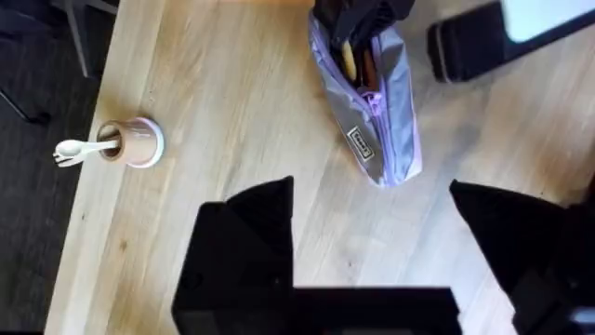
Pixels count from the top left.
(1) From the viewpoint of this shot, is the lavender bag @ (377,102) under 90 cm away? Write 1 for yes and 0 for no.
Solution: 1
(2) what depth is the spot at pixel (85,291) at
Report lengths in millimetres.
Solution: It's roughly 589 mm from the lens.
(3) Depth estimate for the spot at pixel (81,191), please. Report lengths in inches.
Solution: Around 23 in.
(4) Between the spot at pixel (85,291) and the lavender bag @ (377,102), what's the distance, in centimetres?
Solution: roughly 58 cm
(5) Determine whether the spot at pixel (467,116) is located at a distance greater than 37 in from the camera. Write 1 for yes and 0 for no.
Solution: 0
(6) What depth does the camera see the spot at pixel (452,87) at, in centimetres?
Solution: Roughly 42 cm from the viewpoint.
